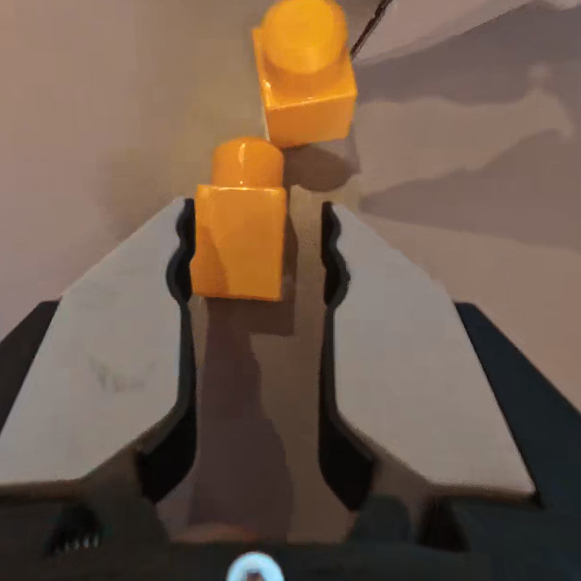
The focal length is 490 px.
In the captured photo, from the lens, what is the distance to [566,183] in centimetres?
19.1

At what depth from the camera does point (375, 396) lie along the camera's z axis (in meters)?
0.078

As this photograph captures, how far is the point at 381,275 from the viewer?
102mm

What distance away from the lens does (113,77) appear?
0.649 ft

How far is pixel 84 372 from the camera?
0.078 m

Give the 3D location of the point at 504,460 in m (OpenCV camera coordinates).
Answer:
(0.029, 0.022, 0.070)

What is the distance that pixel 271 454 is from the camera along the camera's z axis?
0.189 meters

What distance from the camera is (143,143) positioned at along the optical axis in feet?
0.643

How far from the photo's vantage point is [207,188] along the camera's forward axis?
0.162m

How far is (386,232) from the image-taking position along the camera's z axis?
192mm
